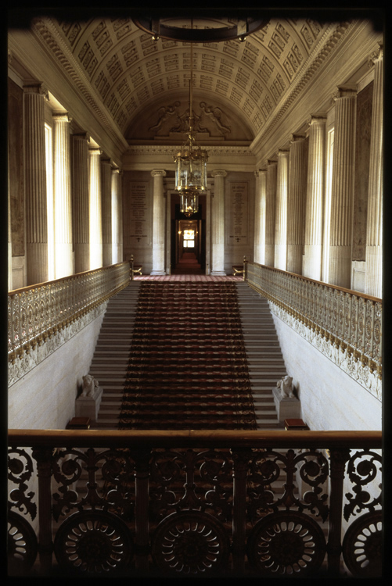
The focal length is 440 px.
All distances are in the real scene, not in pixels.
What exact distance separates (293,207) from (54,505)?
14.7 metres

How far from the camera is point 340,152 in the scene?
10.8 meters

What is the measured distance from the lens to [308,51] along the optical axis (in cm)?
1264

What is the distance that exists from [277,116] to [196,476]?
45.0ft

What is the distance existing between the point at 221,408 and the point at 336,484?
8.93 m

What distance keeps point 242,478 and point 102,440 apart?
72cm

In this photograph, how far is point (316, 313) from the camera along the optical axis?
31.4 ft

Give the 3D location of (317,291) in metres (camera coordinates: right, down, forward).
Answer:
(2.64, -0.03, 9.61)

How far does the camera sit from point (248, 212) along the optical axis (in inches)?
952

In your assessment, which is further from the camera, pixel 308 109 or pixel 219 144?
pixel 219 144

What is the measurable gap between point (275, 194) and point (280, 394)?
1159cm

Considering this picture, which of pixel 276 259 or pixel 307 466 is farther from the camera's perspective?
pixel 276 259

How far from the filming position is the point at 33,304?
298 inches

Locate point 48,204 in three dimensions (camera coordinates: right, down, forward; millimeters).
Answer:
(-4456, -2676, 13281)

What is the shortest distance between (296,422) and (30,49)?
32.9 feet

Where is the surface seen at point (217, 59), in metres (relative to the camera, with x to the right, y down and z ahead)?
(0.93, -9.90, 18.69)

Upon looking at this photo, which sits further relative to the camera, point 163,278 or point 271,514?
point 163,278

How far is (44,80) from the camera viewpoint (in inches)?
413

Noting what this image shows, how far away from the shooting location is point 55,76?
37.6 feet

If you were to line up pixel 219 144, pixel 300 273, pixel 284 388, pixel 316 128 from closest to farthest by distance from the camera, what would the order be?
pixel 284 388 < pixel 316 128 < pixel 300 273 < pixel 219 144

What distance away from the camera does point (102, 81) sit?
16562 millimetres

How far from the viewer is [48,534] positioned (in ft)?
7.07

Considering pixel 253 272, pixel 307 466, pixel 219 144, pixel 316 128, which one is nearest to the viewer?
pixel 307 466
